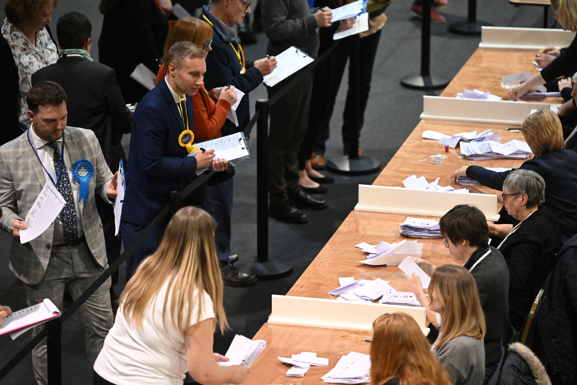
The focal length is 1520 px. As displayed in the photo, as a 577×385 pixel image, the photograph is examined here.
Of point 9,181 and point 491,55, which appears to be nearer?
point 9,181

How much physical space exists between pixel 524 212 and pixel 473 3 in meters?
10.5

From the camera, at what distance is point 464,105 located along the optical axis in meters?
10.1

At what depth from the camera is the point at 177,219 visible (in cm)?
469

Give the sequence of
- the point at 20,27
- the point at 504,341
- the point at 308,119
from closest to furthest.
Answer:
1. the point at 504,341
2. the point at 20,27
3. the point at 308,119

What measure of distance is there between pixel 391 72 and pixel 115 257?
7.82 metres

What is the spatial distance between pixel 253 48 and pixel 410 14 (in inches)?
128

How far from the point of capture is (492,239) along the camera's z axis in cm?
748

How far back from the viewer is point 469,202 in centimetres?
781

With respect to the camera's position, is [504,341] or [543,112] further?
[543,112]

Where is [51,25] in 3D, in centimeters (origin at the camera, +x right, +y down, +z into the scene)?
(-213, -150, 1367)

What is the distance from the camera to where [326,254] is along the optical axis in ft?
23.7

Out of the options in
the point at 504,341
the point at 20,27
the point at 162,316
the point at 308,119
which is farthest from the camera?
the point at 308,119

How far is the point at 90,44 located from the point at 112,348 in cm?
285

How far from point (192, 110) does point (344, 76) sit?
9133mm

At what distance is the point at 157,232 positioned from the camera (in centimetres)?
696

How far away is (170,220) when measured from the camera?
16.0 ft

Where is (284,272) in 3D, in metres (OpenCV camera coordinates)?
(-0.03, 0.49, 9.34)

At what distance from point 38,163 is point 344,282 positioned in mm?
1450

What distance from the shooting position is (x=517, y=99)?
10.3 metres

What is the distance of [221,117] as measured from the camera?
24.2 ft

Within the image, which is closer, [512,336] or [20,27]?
[512,336]

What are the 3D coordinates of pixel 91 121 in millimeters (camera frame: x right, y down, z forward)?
(-945, -342, 7300)
